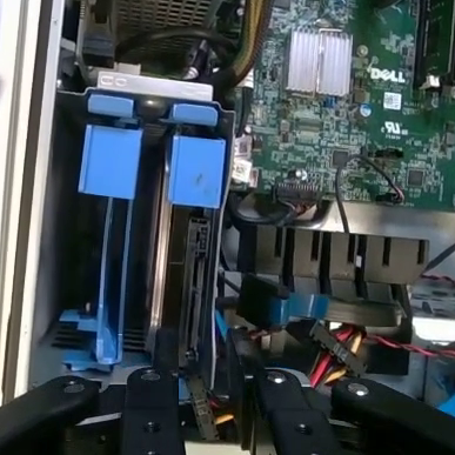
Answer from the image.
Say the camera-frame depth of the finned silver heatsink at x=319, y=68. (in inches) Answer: About 12.5 in
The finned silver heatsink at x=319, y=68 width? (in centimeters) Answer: About 4.4 cm
